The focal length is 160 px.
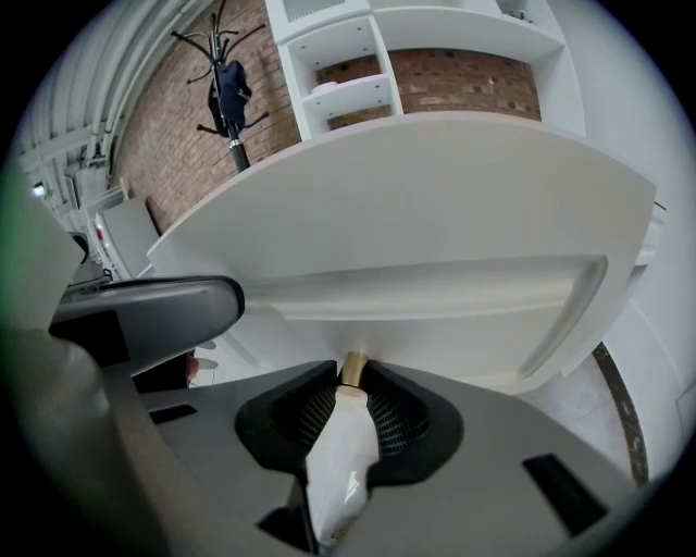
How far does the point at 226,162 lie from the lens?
2.413 feet

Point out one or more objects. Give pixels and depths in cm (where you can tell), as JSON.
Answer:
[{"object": "small white tube", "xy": [339, 447]}, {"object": "coat stand", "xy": [239, 157], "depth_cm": 43.6}, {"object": "long groove", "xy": [435, 286]}]

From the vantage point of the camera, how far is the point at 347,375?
95 mm

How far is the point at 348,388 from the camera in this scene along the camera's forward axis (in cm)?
9.3
